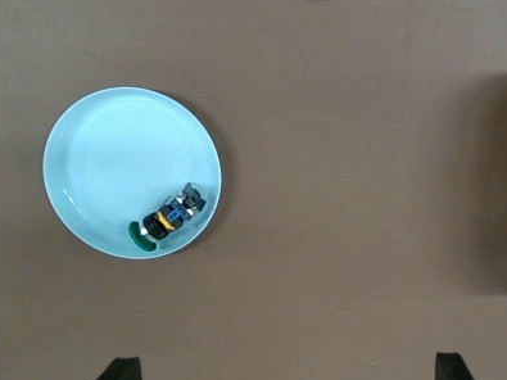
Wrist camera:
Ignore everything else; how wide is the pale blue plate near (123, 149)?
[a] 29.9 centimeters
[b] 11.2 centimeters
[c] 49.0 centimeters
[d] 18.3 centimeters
[d] 18.3 centimeters
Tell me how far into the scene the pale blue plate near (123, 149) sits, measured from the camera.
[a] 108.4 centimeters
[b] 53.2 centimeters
[b] 53.2 centimeters
